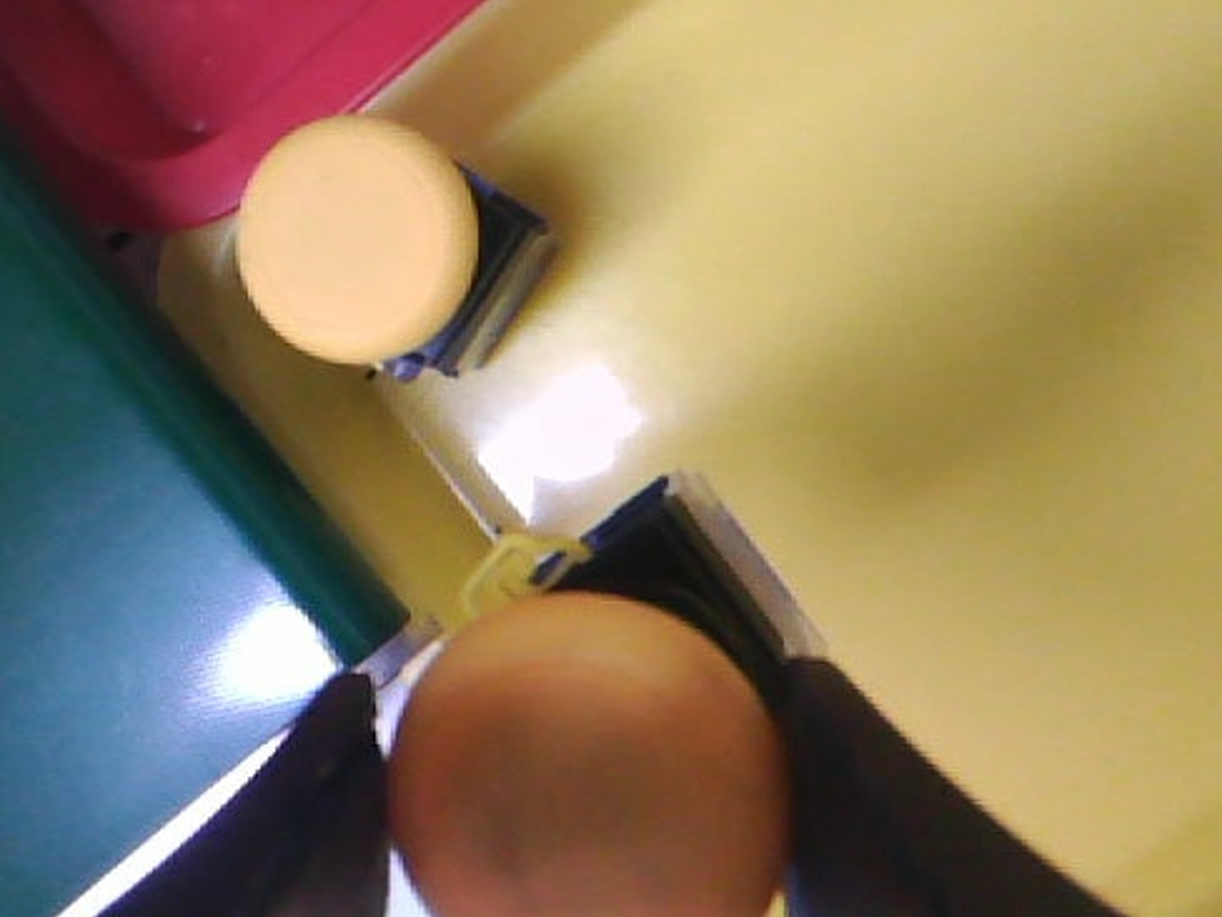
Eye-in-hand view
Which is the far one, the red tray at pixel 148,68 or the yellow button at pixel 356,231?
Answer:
The red tray
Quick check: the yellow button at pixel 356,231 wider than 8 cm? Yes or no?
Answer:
No
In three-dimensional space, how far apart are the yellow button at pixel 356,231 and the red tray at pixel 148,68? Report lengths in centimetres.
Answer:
11.2 cm
